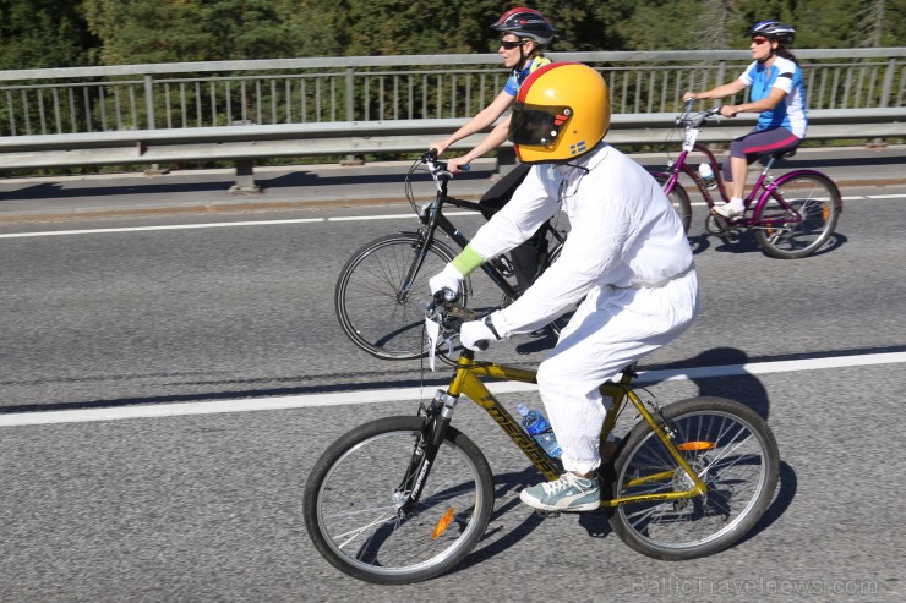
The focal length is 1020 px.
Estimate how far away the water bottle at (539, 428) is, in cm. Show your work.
Edges: (518, 405), (561, 454)
True size ~ 28.4 cm
Size in pixels = sqrt((561 - 518)**2 + (454 - 405)**2) = 65 px
Distance from the camera = focal length * true size / size in pixels = 1020 * 28.4 / 65 = 445.7 cm
